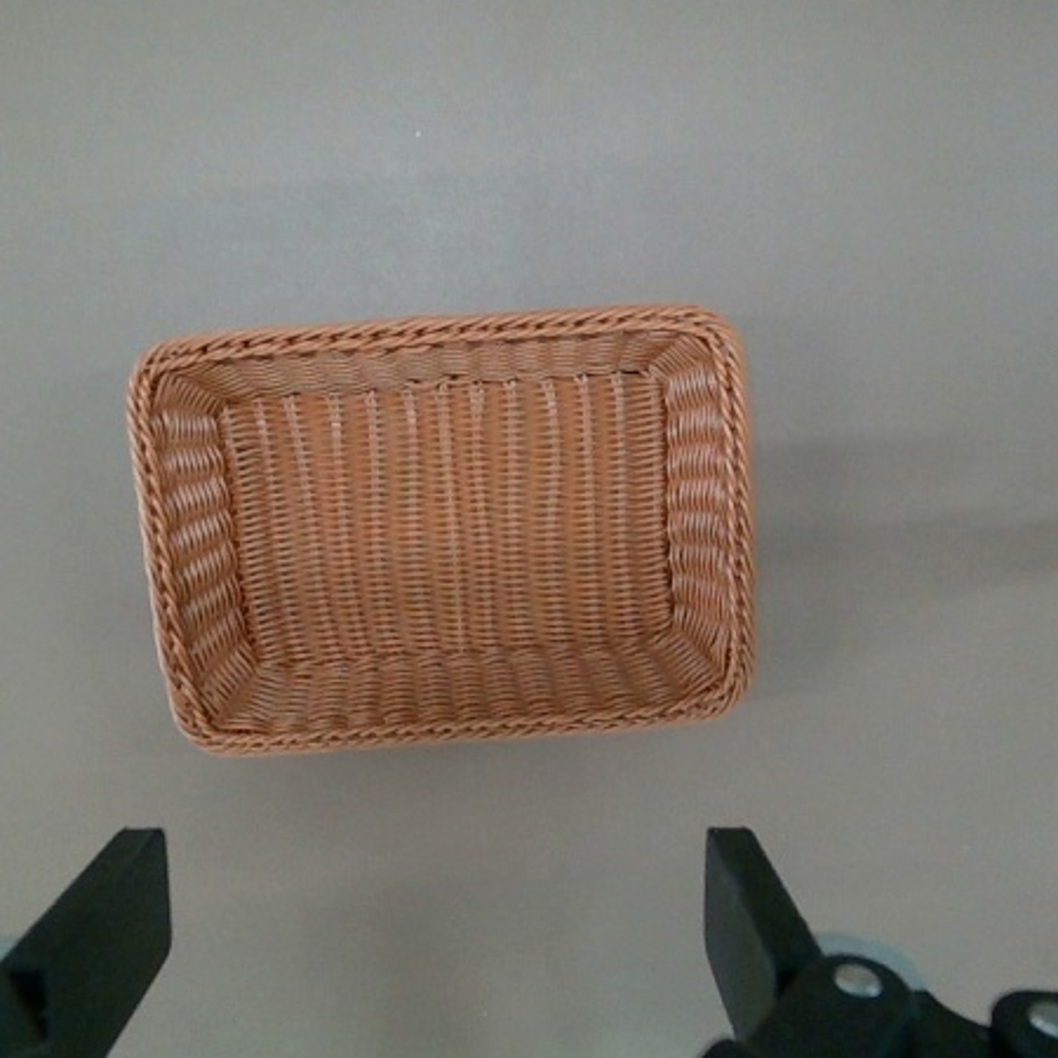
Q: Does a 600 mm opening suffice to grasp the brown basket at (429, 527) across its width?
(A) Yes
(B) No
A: (A) Yes
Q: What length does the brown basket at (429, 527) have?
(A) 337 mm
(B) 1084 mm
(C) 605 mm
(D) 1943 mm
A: (A) 337 mm
